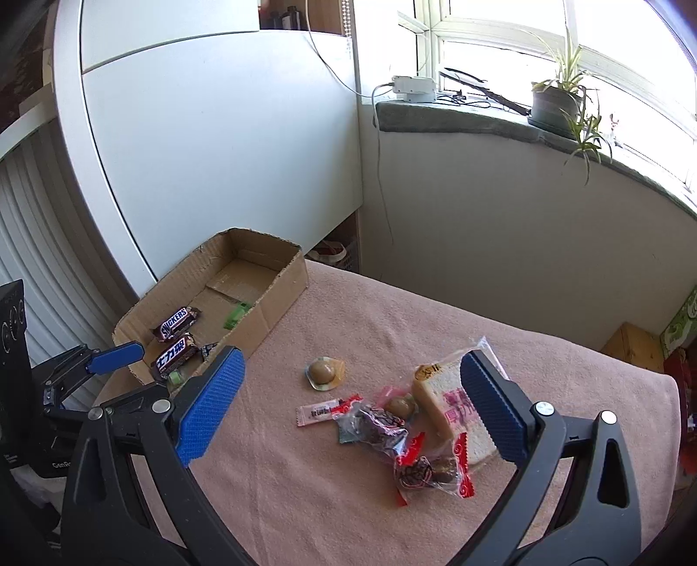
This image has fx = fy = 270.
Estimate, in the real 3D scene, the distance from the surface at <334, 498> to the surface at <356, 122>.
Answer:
about 77.1 cm
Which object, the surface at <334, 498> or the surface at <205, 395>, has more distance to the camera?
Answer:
the surface at <334, 498>
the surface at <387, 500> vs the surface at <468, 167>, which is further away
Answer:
the surface at <468, 167>
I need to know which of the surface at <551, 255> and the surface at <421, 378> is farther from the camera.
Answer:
the surface at <551, 255>
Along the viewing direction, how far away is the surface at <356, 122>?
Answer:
about 64.6 cm
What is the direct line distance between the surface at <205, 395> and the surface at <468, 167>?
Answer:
about 66.7 cm
